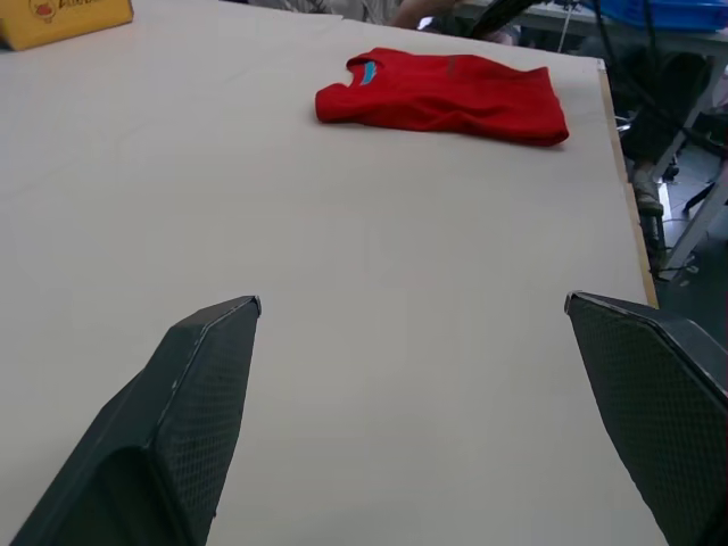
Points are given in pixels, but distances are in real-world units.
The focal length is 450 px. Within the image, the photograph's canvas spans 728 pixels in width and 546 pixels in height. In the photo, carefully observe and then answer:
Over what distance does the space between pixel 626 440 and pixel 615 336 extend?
0.019 meters

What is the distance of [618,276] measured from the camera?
10.39 inches

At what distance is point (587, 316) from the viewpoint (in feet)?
0.302

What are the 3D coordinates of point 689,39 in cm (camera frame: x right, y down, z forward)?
(66.1, -47.4, 89.7)

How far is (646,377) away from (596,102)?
0.522 metres

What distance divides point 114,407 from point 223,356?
0.020 meters

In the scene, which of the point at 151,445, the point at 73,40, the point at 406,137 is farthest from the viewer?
the point at 73,40

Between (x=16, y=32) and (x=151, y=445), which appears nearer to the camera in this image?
(x=151, y=445)

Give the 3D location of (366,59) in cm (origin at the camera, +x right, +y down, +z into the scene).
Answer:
(0.2, -25.4, 53.2)

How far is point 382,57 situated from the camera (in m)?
0.530

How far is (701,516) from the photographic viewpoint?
6.2 cm

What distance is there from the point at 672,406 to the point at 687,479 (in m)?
0.010

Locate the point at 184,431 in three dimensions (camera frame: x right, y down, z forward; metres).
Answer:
(-0.025, 0.022, 0.062)

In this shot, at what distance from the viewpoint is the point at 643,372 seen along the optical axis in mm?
73

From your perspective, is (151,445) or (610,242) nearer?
(151,445)

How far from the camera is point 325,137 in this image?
37.8 centimetres

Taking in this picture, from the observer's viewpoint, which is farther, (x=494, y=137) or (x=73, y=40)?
(x=73, y=40)

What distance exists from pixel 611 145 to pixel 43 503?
0.468 meters

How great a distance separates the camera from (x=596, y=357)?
0.089 meters

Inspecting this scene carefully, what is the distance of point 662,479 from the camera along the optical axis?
0.069m

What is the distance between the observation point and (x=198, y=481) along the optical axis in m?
0.065

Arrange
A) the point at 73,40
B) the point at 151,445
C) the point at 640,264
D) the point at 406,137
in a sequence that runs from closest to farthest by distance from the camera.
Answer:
the point at 151,445 → the point at 640,264 → the point at 406,137 → the point at 73,40

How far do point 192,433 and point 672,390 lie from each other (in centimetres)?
7.1
